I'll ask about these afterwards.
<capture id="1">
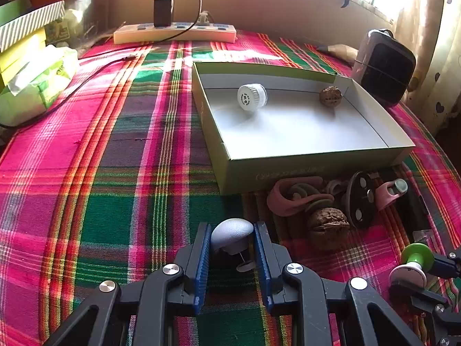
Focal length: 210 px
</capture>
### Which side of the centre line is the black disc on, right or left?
Right

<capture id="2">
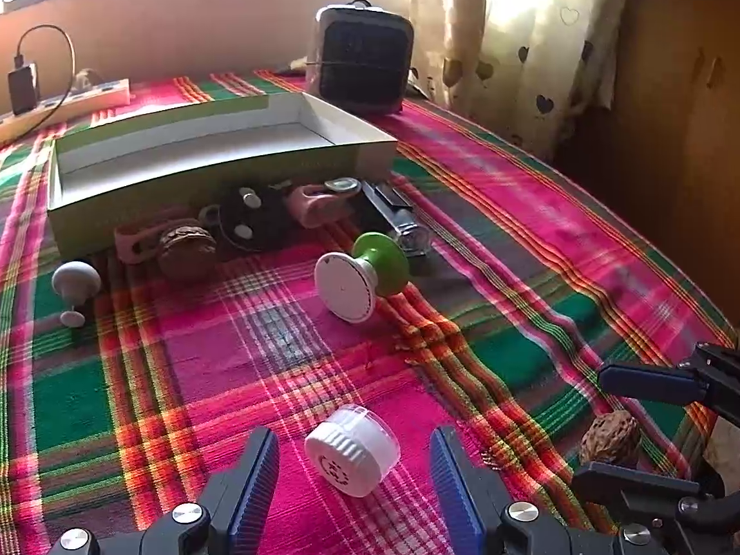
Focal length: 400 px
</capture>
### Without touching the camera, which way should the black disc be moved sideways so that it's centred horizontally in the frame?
Right

